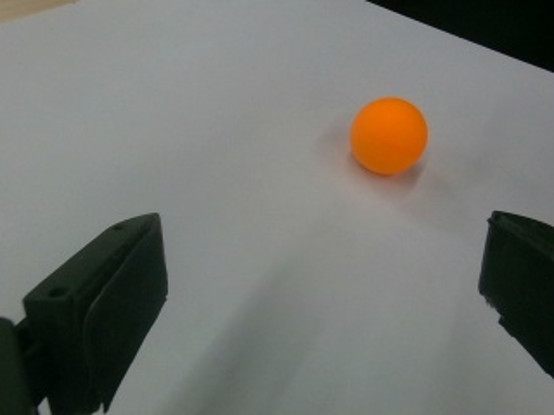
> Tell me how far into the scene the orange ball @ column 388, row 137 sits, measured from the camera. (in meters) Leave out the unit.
0.185
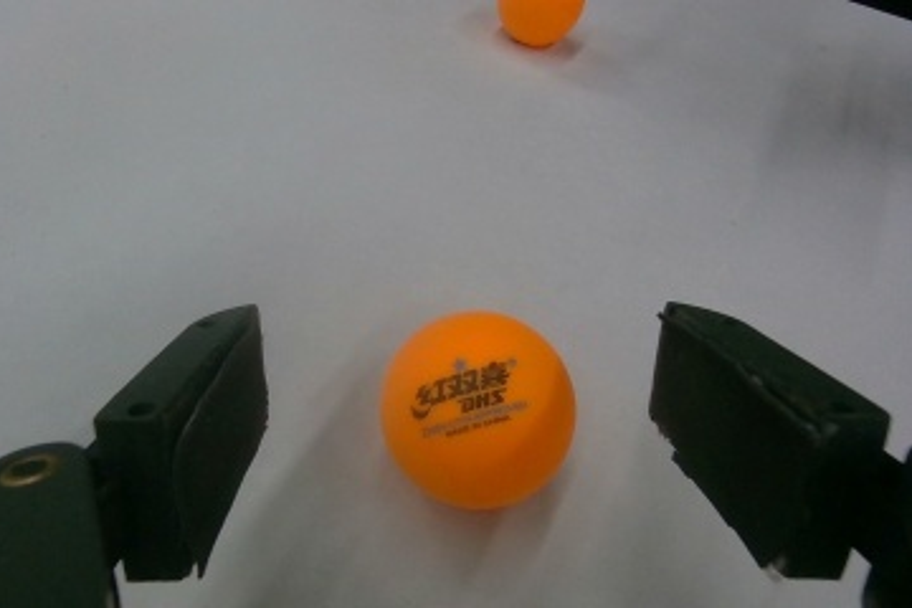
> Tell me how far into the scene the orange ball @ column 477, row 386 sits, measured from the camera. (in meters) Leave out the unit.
0.098
